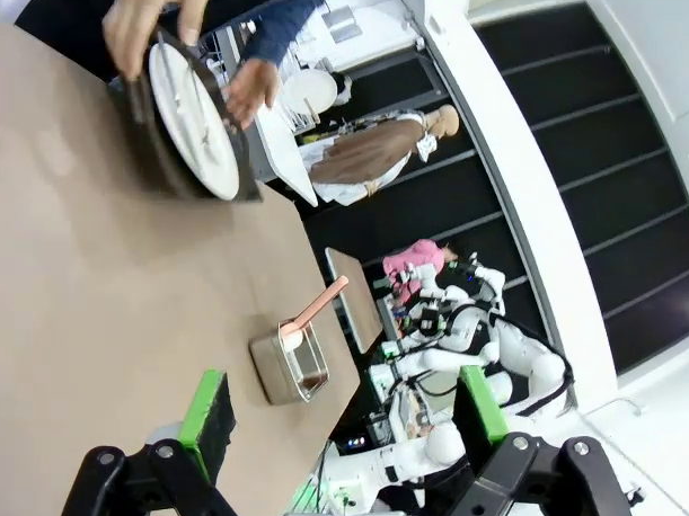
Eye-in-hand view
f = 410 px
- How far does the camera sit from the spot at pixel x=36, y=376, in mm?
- Roughly 223 millimetres.
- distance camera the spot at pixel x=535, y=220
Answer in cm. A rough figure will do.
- Roughly 436 centimetres.
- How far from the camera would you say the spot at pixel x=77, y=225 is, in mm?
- Roughly 322 millimetres.
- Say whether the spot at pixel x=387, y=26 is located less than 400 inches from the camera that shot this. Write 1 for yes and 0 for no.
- 1
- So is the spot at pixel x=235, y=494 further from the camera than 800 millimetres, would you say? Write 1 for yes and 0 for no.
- 0
